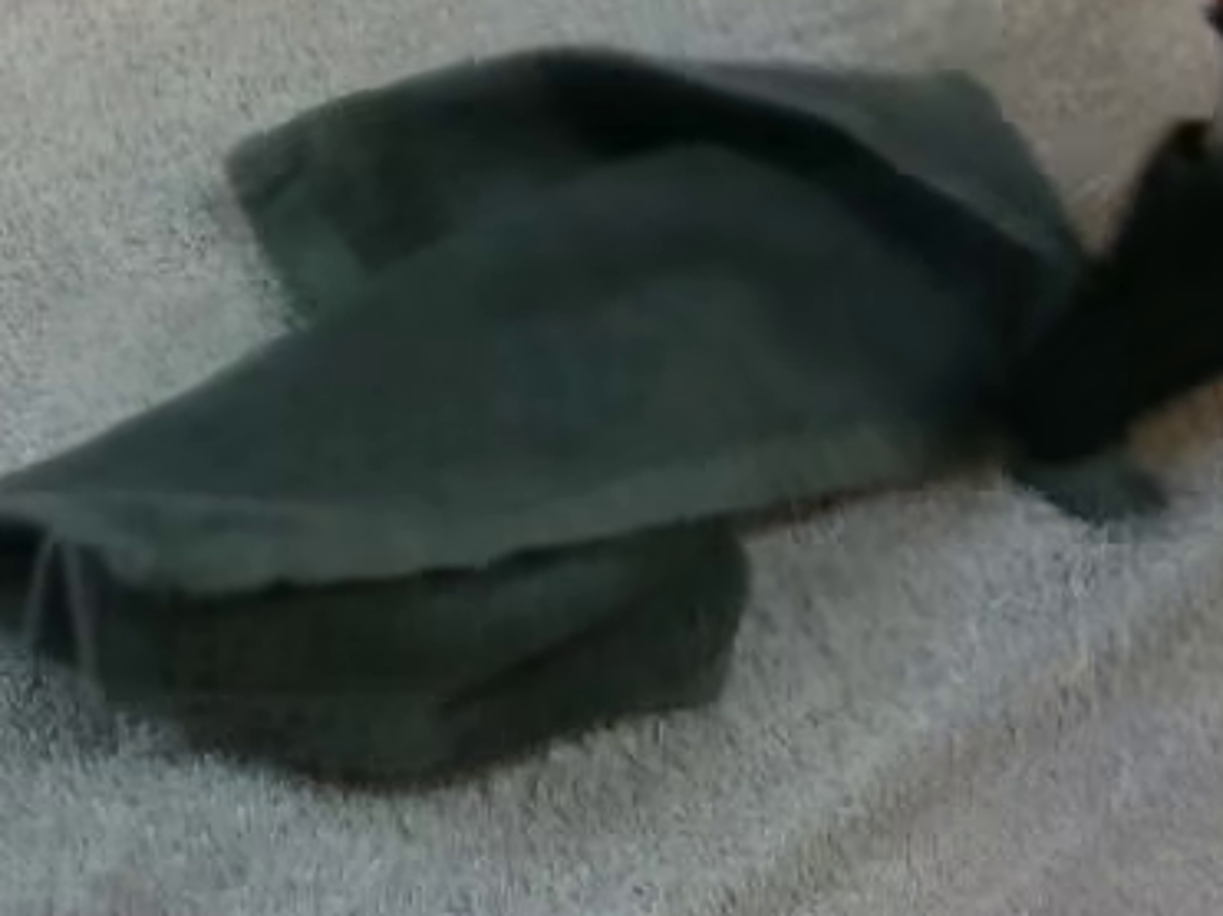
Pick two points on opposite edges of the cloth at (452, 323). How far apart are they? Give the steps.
Real span: about 13.7 cm
Opposite edges: (275, 133), (736, 627)
Span in the image = sqrt((736 - 275)^2 + (627 - 133)^2) = 676 px
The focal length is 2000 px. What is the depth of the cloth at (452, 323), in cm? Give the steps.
Distance from the camera = focal length * real span / span in the image = 2000 * 13.7 / 676 = 40.5 cm
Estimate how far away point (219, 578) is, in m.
0.343
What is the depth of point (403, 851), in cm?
35.9
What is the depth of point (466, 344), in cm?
37.9
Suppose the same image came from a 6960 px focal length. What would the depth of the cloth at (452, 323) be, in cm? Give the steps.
Distance from the camera = focal length * real span / span in the image = 6960 * 13.7 / 676 = 141.1 cm
